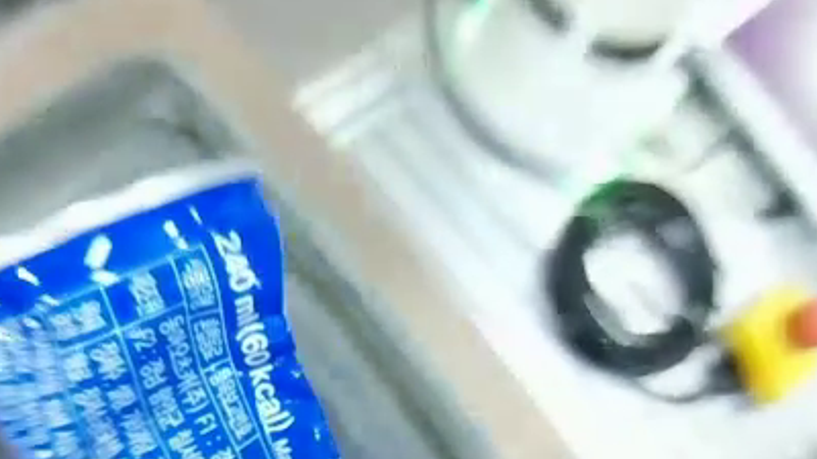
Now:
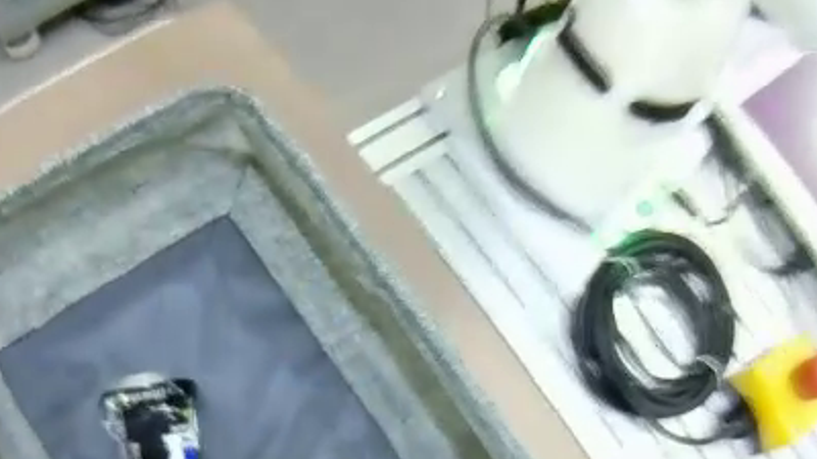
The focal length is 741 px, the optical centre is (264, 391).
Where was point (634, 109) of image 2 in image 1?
[599, 49]
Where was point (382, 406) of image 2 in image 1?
[335, 385]
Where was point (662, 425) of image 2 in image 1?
[642, 384]
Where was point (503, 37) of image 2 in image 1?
out of view
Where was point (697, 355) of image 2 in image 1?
[677, 309]
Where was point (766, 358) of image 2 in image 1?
[752, 309]
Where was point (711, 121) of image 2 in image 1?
[687, 60]
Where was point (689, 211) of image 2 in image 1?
[664, 157]
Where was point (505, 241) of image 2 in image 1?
[469, 197]
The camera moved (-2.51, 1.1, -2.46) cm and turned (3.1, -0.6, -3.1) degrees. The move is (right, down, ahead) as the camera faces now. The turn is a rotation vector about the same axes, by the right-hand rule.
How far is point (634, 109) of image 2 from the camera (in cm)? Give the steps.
Same point in image 1: (599, 49)
Lens distortion: too large to triangulate
Depth ≈ 43.6 cm
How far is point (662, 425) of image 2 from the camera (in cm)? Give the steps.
Same point in image 1: (642, 384)
Lens distortion: too large to triangulate
Depth ≈ 54.4 cm
